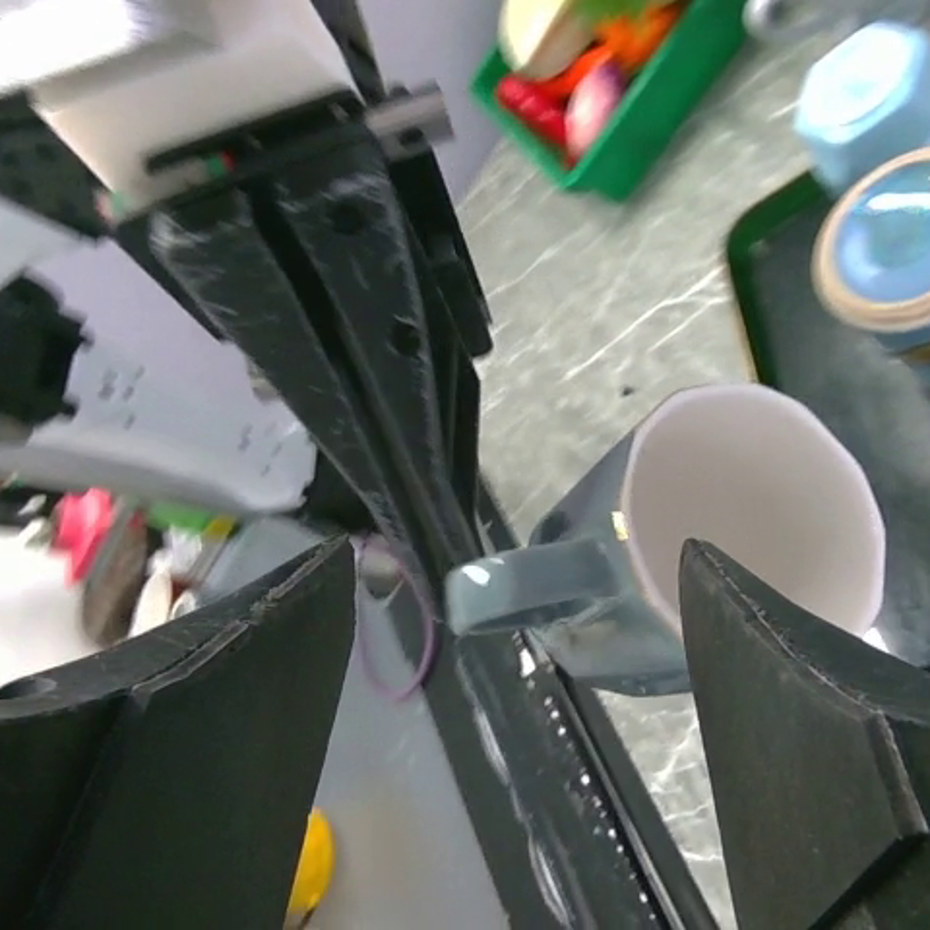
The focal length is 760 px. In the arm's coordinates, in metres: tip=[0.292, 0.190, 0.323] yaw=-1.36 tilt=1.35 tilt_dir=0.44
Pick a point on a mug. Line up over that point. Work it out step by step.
Mug: at (743, 524)
Spot straight below the gripper: (656, 590)
Error right in the image ≈ 0.003 m
Error up in the image ≈ 0.024 m
Image right, in the arm's axes = (cos(yaw), sin(yaw)) = (cos(-1.36), sin(-1.36)) = (0.209, -0.978)
Image up, in the arm's axes = (-sin(yaw), cos(yaw)) = (0.978, 0.209)
Move = error right * image right + error up * image up = 0.003 * (0.209, -0.978) + 0.024 * (0.978, 0.209) = (0.024, 0.002) m
New position = tip + move = (0.292, 0.190) + (0.024, 0.002) = (0.316, 0.192) m
Distance to move = sqrt(0.024^2 + 0.002^2) = 0.024 m
Lined up before the move (within 0.02 m)? 0.024 >= 0.02, so no
